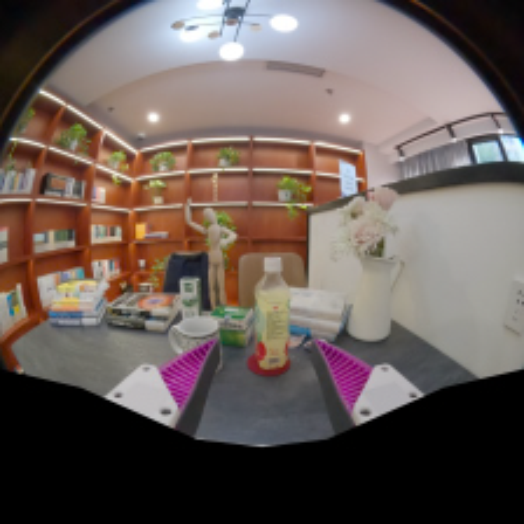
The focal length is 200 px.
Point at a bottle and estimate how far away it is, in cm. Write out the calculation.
Pixel: (270, 356)
Endpoints: (256, 316), (288, 316)
Size in pixels = 288 − 256 = 32 px
Actual size ≈ 5.4 cm
Depth = focal length × actual size ÷ size in pixels = 200 × 5.4 ÷ 32 = 33.8 cm
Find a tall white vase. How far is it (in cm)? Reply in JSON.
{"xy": [370, 316], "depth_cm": 42.3}
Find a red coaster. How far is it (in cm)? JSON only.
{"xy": [251, 363], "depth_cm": 37.8}
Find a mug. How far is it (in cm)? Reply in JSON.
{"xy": [188, 340], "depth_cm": 31.6}
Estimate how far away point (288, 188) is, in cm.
234.3
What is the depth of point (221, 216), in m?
2.302
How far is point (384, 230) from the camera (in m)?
0.372
